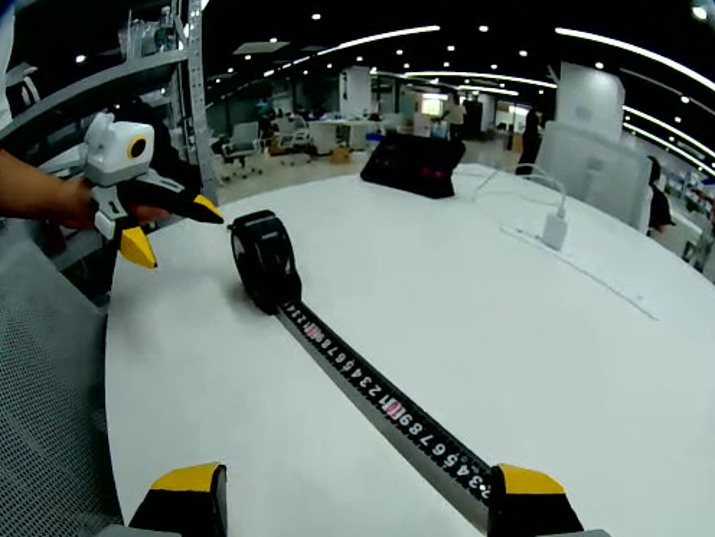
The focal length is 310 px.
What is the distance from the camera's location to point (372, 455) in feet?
0.514

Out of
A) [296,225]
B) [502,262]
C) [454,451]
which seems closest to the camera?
[454,451]

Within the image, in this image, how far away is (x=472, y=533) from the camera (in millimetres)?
108

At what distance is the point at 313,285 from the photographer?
31.2cm

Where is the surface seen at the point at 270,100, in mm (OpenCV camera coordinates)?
(-1619, -3259, 5032)

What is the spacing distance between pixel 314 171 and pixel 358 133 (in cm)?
110.2

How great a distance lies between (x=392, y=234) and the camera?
414 millimetres

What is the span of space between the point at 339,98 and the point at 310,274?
5893mm

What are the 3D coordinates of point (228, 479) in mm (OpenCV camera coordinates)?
(-79, 123, 138)

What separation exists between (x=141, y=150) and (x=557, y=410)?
1.507 ft

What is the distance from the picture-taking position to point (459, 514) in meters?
0.119

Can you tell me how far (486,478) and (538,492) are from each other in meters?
0.082

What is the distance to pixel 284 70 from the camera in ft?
15.913

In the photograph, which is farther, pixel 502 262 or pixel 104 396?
pixel 502 262

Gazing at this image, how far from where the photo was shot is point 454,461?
5.56 inches

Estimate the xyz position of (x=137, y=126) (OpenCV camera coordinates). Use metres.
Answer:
(-0.235, -0.167, 0.243)

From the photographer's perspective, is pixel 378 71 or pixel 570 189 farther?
pixel 378 71

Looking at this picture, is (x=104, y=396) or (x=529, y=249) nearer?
(x=104, y=396)

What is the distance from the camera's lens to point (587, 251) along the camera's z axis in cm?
40.2

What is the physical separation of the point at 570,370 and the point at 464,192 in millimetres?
478

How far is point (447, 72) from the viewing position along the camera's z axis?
15.975ft

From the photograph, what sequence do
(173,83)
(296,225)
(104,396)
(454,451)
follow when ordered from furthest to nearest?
(173,83), (296,225), (104,396), (454,451)

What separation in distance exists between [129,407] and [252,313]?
14.9 centimetres
